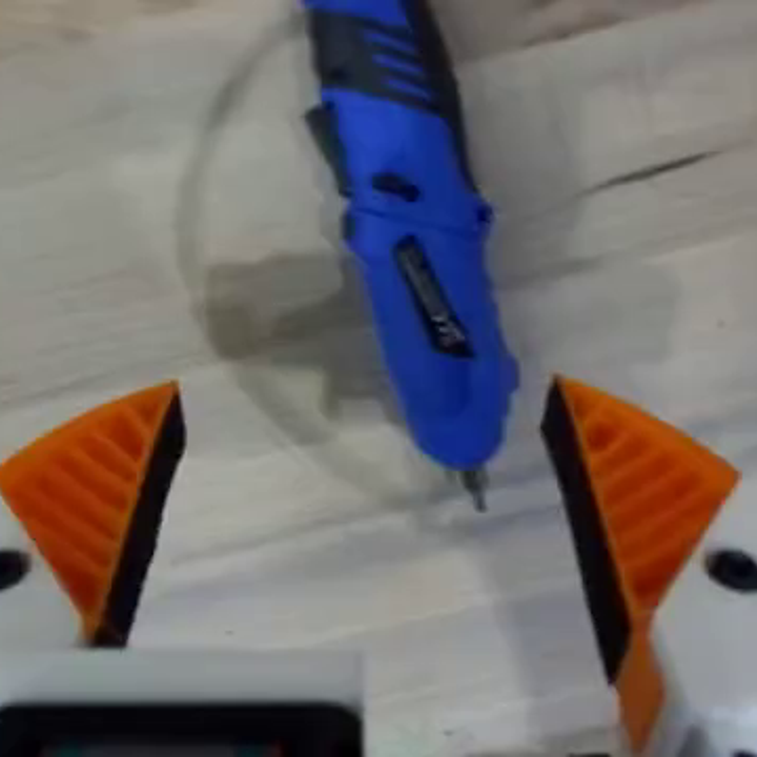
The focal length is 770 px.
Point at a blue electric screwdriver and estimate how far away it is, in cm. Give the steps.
Position in the image: (387, 118)
Edge pixels: (358, 264), (489, 227)
Span in the image = √((489 - 358)² + (264 - 227)²) = 136 px
Real span ≈ 5.0 cm
Depth = focal length × real span / span in the image = 770 × 5.0 / 136 = 28.3 cm
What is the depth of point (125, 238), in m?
0.314
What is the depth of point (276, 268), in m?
0.318
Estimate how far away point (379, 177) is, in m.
0.271
